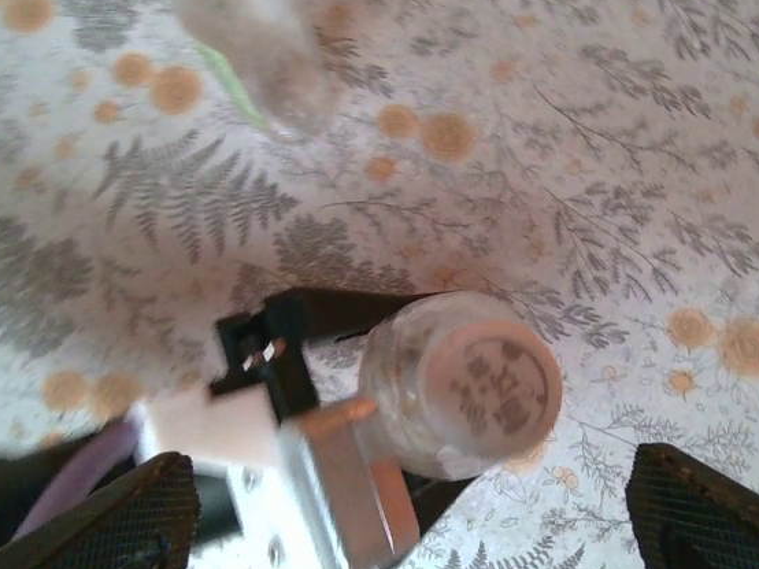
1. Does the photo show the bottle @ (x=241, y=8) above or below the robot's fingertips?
Above
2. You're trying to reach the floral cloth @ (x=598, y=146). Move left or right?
Right
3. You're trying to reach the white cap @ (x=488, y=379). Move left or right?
Right
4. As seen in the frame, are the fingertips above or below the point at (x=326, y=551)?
Above
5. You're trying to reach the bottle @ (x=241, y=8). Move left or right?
Left
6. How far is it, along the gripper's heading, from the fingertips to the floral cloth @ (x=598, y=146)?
13.0 in
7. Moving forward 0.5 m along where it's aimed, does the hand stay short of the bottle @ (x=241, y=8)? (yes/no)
No
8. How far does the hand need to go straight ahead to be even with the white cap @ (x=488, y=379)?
0.9 in
